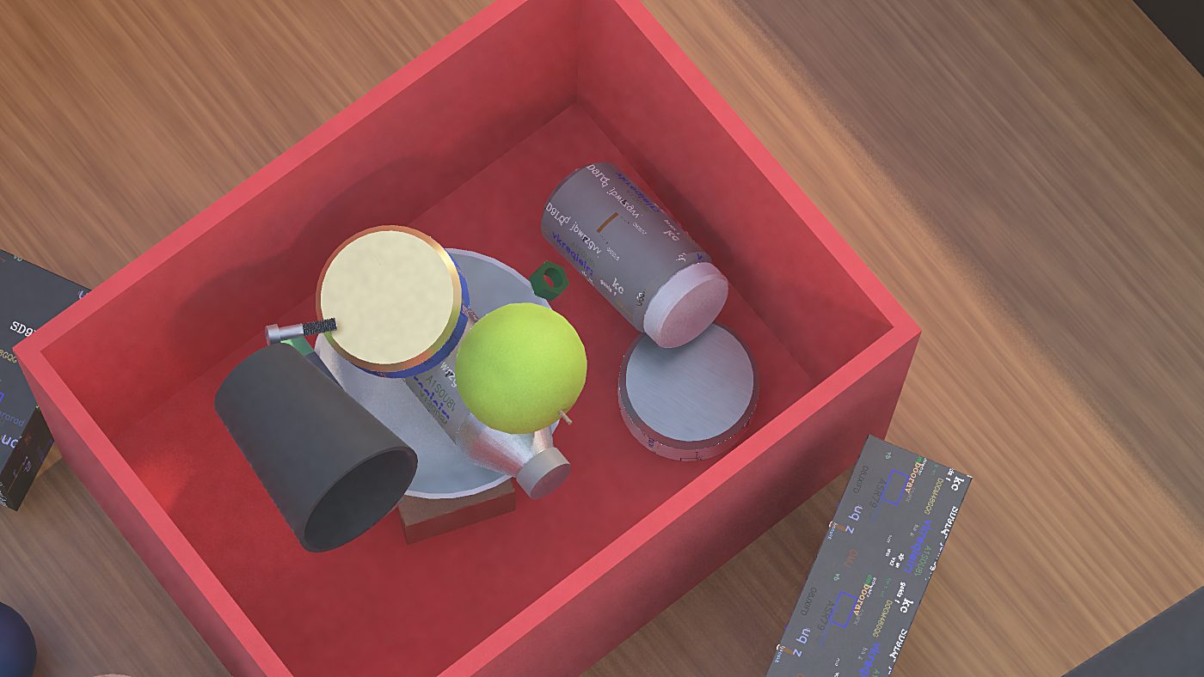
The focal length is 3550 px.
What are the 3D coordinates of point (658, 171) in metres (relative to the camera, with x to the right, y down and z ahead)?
(0.034, -0.102, 2.169)

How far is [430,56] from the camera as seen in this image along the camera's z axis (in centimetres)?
200.1

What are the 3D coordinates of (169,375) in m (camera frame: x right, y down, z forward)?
(-0.259, 0.022, 2.127)

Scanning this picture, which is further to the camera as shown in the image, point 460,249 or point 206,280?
point 460,249

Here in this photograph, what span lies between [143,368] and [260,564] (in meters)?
0.143

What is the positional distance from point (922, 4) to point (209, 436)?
52.8cm

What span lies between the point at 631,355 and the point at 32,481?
370 mm

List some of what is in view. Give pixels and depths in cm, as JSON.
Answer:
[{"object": "cup", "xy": [313, 447], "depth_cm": 193.4}]

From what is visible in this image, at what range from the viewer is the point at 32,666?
207.5 cm

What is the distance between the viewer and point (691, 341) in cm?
214.4

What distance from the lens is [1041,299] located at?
2196 millimetres

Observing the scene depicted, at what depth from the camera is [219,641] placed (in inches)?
79.51

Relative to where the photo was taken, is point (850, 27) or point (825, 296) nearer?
point (825, 296)

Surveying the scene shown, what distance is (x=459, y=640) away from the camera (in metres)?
2.121

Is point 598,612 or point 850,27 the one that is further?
point 850,27

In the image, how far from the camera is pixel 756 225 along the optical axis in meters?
2.062

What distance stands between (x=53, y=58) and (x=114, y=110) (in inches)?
2.07

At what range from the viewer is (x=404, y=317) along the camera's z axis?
2.017m
